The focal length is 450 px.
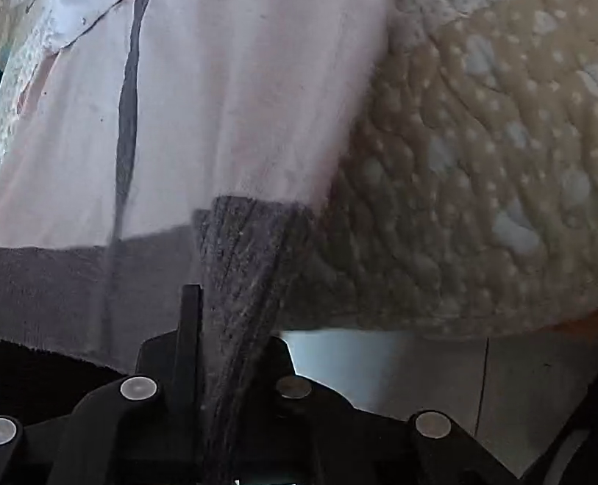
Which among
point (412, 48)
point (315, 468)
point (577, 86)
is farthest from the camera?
point (412, 48)

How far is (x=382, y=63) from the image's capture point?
150 millimetres

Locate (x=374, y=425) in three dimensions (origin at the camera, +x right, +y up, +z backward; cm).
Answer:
(1.5, -3.5, -8.1)

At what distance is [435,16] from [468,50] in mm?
19

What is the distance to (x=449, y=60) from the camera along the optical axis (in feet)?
0.447

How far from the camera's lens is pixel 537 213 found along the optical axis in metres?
0.116

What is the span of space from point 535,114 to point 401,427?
9.4cm

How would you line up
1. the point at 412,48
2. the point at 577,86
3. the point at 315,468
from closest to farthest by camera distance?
the point at 315,468 → the point at 577,86 → the point at 412,48

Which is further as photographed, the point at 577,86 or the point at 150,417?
the point at 577,86

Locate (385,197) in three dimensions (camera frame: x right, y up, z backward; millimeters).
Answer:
(29, 14, -148)

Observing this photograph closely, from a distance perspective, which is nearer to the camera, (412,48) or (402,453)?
(402,453)

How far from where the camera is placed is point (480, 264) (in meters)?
0.130

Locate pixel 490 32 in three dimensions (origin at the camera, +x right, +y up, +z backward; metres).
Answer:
(0.066, 0.064, -0.127)

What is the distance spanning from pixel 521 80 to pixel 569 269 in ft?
0.185

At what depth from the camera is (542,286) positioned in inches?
4.66

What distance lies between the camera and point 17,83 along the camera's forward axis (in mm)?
520

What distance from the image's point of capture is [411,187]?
0.464 ft

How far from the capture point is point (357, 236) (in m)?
0.157

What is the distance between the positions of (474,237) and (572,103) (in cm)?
4.9

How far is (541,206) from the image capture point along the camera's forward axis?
115 mm
